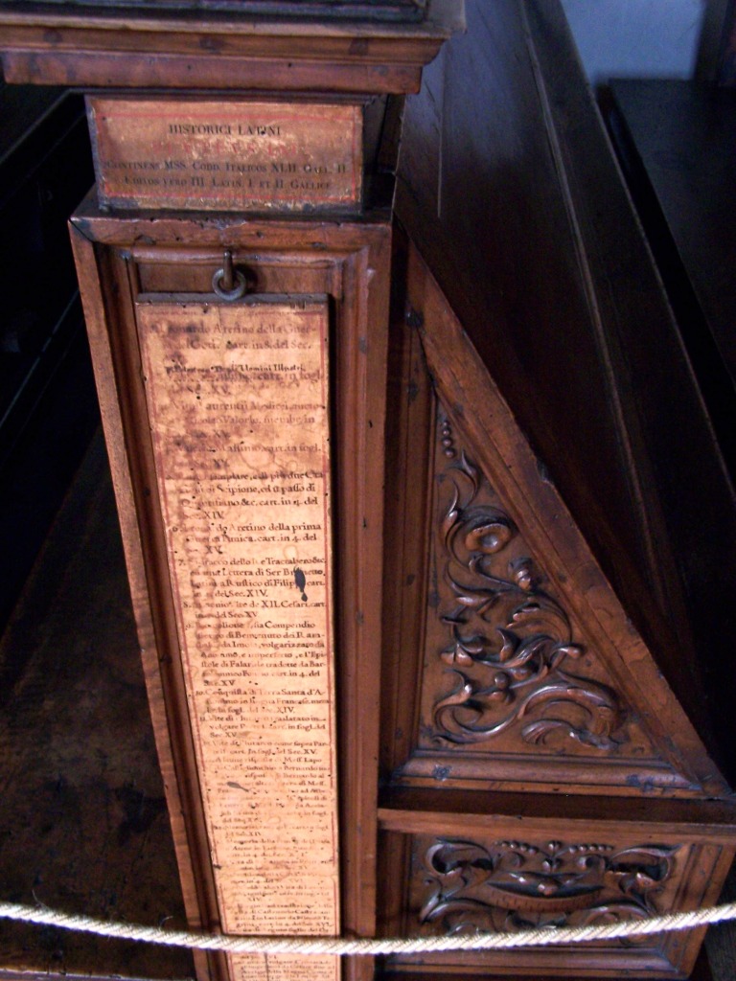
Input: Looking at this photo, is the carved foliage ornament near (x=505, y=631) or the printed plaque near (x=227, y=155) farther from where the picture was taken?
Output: The carved foliage ornament
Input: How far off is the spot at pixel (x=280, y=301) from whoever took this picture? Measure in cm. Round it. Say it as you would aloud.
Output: One hundred thirteen centimetres
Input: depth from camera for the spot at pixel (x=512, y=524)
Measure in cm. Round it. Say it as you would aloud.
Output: One hundred twenty-seven centimetres
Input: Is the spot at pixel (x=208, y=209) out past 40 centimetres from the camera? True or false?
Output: True
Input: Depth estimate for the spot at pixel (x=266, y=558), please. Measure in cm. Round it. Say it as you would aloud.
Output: One hundred twenty-four centimetres
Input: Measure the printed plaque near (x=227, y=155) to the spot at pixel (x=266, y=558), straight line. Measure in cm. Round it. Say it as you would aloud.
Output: Thirty-five centimetres
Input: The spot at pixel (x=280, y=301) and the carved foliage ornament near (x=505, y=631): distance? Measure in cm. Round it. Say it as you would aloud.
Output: Forty-one centimetres
